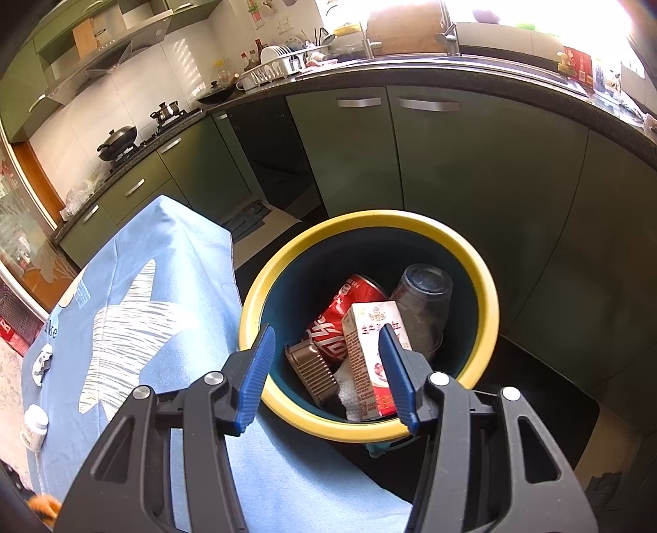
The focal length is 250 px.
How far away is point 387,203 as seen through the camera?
0.701 metres

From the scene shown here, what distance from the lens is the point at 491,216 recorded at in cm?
44.2

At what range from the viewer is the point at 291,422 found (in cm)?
15.5

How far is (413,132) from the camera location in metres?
0.454

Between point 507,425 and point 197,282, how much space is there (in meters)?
0.286

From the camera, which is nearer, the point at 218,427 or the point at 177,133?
the point at 218,427

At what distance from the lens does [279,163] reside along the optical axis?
103.9cm

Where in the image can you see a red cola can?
(341, 312)

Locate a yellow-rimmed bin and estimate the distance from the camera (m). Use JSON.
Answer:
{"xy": [370, 217], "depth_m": 0.274}

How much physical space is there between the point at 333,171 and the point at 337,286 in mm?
584

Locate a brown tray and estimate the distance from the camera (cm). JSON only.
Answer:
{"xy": [314, 369], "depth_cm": 21.9}

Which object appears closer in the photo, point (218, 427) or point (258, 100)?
point (218, 427)

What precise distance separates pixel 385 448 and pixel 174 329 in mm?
591

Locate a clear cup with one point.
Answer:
[427,299]

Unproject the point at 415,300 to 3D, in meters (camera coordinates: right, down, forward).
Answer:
(0.088, 0.031, 0.234)

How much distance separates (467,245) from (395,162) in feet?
1.392

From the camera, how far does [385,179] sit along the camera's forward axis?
24.94 inches

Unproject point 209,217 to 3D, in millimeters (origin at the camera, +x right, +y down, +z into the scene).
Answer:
(-785, -342, 1551)

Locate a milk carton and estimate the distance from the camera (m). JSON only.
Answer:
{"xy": [366, 357], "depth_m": 0.213}

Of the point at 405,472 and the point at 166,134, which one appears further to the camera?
the point at 166,134

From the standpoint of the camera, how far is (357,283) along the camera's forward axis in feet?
0.965

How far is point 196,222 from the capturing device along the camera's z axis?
38.4 centimetres
